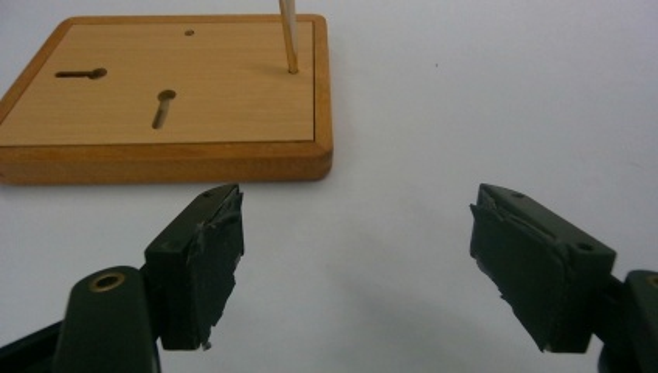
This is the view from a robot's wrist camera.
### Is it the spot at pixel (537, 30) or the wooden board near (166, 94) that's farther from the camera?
spot at pixel (537, 30)

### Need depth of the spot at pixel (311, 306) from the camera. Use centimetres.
13.9

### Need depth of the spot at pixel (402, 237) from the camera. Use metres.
0.156

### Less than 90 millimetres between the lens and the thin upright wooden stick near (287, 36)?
Nope

